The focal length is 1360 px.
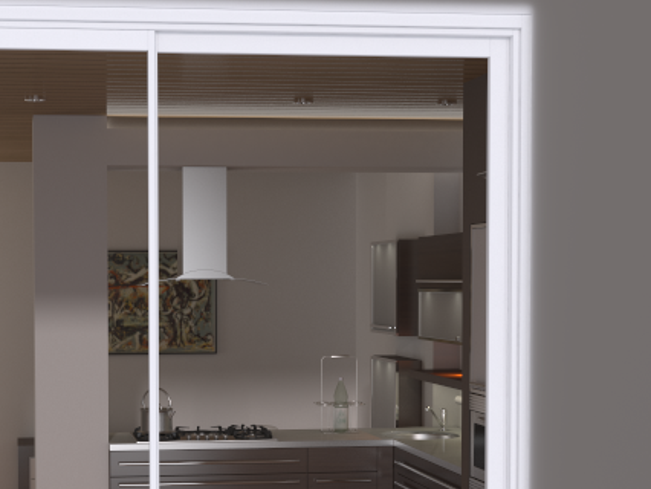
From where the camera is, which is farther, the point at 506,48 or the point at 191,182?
the point at 191,182

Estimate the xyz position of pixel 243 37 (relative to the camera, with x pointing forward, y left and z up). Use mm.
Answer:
(4110, 247, 620)

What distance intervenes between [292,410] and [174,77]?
196 inches

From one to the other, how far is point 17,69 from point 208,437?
102 inches

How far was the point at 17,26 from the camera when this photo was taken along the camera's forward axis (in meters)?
3.93

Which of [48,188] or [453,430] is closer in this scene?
[48,188]

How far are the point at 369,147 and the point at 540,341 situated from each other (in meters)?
3.59

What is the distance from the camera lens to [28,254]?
10.1m

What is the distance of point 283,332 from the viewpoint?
1057cm

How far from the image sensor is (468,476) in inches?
247

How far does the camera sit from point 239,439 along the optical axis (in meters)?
7.49

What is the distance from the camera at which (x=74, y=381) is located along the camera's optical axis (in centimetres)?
730

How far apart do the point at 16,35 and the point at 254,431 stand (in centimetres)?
401

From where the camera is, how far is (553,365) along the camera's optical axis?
4.25 meters

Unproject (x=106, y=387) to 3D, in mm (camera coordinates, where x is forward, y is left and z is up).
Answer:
(7339, 1199, -781)

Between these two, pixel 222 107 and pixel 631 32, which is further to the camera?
pixel 222 107

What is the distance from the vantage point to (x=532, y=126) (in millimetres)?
4252

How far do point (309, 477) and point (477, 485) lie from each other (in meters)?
1.56

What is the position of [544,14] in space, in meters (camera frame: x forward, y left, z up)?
(4.27, -0.66, 0.69)

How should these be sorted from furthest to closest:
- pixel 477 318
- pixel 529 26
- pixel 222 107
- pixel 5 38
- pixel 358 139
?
pixel 358 139, pixel 222 107, pixel 477 318, pixel 529 26, pixel 5 38

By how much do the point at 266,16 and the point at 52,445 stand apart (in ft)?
12.7

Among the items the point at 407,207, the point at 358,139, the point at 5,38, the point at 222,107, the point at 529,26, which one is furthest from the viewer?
the point at 407,207

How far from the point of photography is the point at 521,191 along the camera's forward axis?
424 centimetres
